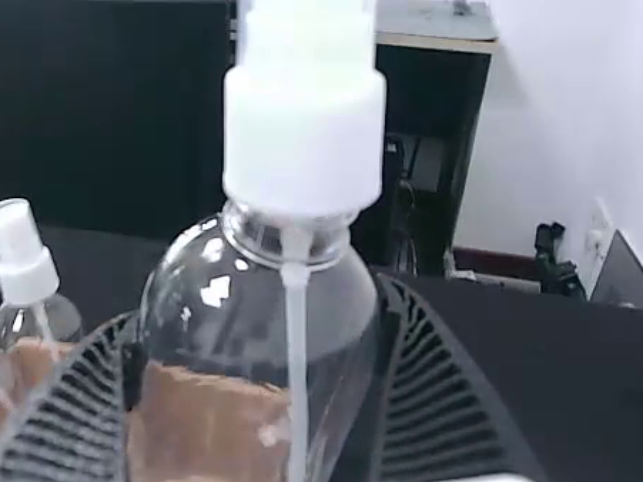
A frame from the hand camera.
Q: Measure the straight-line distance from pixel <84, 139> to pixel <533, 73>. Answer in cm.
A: Just about 116.1 cm.
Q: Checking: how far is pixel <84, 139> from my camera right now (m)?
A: Depth: 0.687 m.
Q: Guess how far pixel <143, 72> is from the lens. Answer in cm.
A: Around 64.8 cm.
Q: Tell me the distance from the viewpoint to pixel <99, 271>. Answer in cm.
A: About 45.5 cm.
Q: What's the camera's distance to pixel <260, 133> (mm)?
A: Approximately 93 mm.
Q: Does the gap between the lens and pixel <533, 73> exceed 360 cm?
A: Nope
